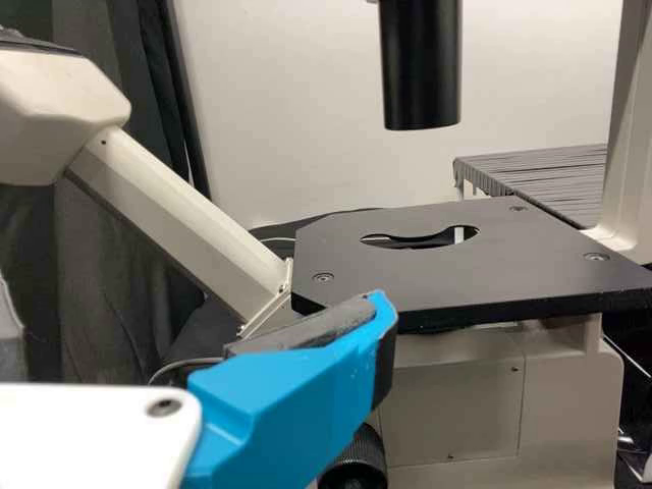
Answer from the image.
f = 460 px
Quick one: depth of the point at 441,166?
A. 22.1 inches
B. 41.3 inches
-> B
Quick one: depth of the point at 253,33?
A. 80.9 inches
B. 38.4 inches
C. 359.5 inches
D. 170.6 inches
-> B
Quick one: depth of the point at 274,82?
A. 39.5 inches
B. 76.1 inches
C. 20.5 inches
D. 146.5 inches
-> A
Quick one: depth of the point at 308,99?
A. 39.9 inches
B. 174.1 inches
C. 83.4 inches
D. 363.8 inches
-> A
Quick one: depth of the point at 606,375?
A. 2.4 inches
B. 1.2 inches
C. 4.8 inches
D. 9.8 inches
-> D
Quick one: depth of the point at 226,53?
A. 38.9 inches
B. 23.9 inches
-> A
